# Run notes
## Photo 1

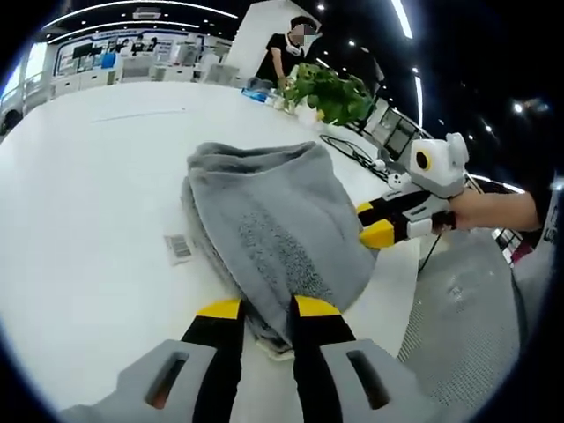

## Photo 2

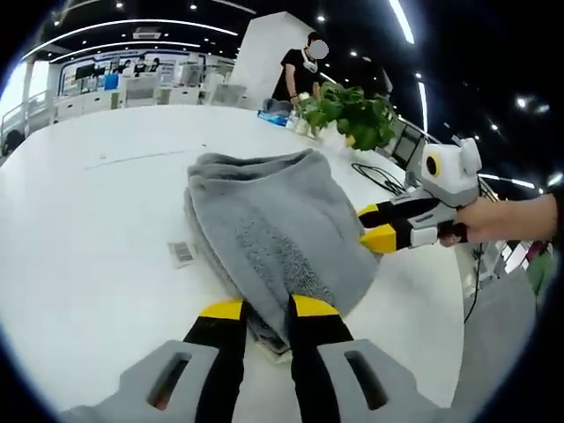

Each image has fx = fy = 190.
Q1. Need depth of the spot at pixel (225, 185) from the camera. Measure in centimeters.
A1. 15.0 centimetres

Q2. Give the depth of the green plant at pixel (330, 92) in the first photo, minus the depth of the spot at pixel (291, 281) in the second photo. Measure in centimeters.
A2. 45.5 centimetres

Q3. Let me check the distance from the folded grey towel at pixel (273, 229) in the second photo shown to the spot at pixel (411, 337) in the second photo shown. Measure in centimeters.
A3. 18.8 centimetres

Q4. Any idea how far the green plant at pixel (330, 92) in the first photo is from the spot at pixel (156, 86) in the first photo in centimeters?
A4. 70.6 centimetres

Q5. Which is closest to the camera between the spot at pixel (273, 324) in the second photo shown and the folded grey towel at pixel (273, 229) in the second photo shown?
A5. the spot at pixel (273, 324) in the second photo shown

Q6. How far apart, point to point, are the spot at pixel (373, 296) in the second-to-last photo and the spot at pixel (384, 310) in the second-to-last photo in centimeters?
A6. 2.4 centimetres

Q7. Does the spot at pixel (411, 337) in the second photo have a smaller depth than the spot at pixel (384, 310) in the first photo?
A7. yep

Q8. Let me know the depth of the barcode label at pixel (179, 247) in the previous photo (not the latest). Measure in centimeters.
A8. 13.4 centimetres

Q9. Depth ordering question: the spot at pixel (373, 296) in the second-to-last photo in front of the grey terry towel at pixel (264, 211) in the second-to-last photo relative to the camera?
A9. nope

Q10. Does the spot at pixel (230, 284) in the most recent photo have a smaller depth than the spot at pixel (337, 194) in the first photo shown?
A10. yep

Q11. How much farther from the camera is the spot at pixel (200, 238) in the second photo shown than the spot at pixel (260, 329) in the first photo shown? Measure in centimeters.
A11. 4.6 centimetres

